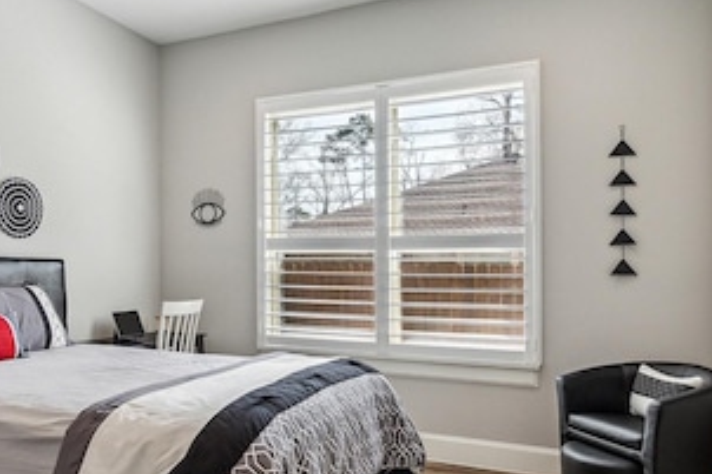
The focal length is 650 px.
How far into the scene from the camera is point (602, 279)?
387cm

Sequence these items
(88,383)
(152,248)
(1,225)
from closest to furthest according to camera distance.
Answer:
(88,383), (1,225), (152,248)

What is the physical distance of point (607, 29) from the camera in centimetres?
396

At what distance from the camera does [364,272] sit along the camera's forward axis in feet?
14.2

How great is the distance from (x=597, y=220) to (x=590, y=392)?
0.97 m

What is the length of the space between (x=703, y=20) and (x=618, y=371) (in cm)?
187

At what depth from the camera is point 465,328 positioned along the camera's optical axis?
13.4 ft

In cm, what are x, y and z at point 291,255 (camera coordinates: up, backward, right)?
(-14, -452, -48)

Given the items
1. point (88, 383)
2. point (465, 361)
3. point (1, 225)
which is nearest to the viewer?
point (88, 383)

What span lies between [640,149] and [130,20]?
3295mm

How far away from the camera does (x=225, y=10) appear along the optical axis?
4.39 meters

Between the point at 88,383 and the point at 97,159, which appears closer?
the point at 88,383

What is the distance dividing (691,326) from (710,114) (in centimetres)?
110

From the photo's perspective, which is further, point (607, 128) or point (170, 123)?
point (170, 123)

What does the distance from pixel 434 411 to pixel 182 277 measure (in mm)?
2062

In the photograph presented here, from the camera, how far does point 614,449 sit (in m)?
3.15

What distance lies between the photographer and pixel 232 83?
4.73 meters

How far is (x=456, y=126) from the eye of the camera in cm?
418

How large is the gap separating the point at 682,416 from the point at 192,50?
12.7 ft

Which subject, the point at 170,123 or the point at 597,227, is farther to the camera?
the point at 170,123

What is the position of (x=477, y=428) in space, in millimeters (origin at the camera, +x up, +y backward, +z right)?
(-1157, -4004, 694)

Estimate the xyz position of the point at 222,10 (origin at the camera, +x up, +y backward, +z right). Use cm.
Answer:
(150, -439, -92)

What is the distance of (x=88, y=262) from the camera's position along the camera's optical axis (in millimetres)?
4089
